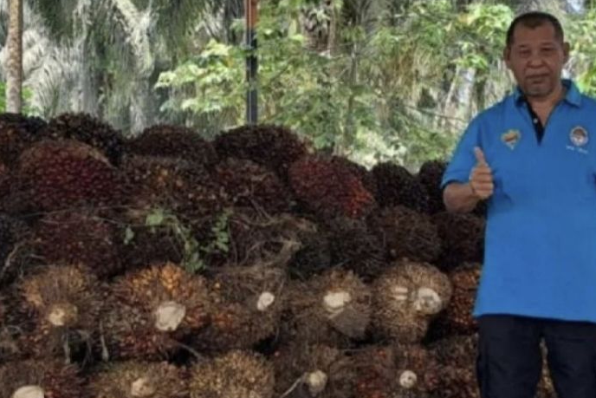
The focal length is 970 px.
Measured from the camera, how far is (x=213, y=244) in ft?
12.4

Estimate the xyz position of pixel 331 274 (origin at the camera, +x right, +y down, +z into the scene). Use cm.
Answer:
(13, 30, 395)

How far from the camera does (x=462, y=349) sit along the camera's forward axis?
419cm

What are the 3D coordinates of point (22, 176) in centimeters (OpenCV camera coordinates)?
(-108, -9, 373)

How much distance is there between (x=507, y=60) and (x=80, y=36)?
24.7 m

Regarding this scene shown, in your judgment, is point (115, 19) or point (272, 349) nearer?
point (272, 349)

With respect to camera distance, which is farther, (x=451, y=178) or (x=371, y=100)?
(x=371, y=100)

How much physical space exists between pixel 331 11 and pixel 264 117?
10.9 feet

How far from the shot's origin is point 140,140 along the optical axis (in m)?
4.41

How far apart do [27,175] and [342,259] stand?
134cm

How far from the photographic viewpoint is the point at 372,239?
13.6 feet

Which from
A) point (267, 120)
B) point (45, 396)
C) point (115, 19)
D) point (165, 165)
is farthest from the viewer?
point (115, 19)

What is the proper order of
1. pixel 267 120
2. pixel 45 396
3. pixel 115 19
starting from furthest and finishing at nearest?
1. pixel 115 19
2. pixel 267 120
3. pixel 45 396

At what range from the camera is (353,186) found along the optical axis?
4.41m

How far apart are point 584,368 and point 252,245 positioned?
1290 millimetres

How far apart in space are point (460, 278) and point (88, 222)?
168cm

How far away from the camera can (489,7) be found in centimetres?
1363

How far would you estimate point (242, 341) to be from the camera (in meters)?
3.67

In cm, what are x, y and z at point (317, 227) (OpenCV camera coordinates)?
(8, 12, 411)

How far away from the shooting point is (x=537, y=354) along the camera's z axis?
334 centimetres

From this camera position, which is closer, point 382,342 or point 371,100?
point 382,342

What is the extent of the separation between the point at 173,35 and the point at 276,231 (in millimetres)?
18491

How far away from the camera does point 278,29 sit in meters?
13.6
